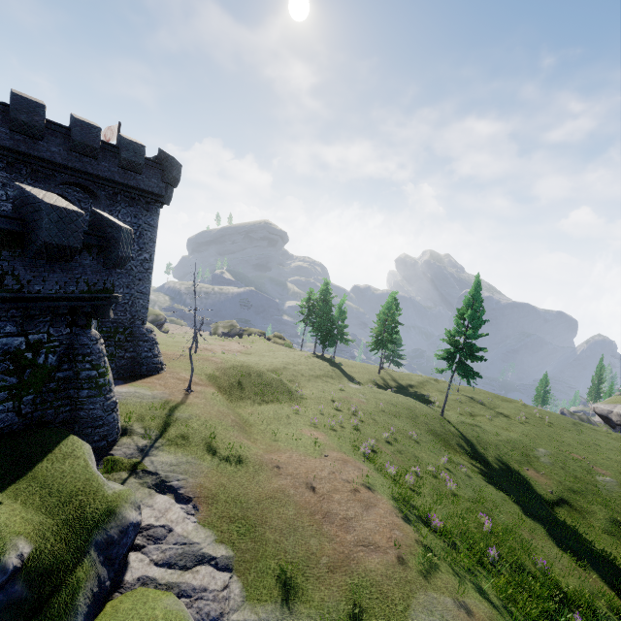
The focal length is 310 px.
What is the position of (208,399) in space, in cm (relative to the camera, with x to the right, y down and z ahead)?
(-674, 585, 2045)

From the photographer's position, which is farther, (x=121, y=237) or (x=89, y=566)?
(x=121, y=237)

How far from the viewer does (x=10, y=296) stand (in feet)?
32.6

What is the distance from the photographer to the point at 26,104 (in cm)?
1623

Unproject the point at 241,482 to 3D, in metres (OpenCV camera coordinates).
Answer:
(-3.01, 7.46, 13.45)

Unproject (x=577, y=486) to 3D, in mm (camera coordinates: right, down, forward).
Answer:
(22532, 14844, 26172)

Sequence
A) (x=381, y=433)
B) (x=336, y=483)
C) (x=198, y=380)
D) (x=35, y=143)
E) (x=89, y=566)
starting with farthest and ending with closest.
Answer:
(x=381, y=433)
(x=198, y=380)
(x=35, y=143)
(x=336, y=483)
(x=89, y=566)

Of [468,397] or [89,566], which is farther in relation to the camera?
[468,397]

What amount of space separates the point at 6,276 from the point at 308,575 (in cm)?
1371

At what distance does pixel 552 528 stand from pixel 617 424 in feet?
122

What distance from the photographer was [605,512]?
23812 millimetres

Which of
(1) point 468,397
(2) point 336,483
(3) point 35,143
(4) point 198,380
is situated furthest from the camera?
(1) point 468,397

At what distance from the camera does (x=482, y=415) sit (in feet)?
127

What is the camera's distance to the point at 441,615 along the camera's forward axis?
909cm

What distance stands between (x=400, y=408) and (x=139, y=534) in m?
26.1

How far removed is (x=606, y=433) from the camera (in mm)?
39281

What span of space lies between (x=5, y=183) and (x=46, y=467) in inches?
624

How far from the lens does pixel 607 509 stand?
24000 millimetres

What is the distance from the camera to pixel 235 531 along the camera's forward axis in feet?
37.1

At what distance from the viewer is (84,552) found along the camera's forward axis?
859 centimetres

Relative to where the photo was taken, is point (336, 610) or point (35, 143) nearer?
point (336, 610)

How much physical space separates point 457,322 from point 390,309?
56.1 feet

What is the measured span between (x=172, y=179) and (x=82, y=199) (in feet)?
31.8
